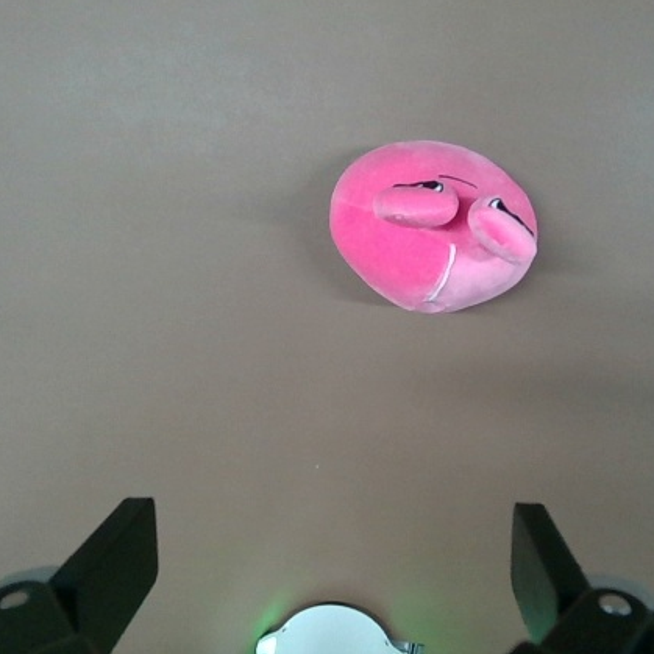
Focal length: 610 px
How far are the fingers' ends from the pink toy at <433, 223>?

About 309 mm

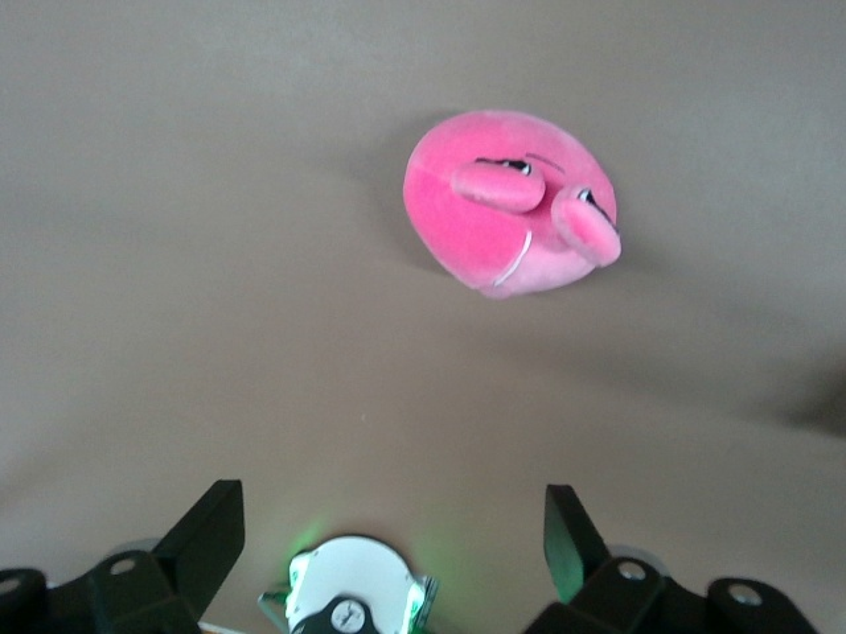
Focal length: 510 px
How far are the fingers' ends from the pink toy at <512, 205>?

About 223 mm

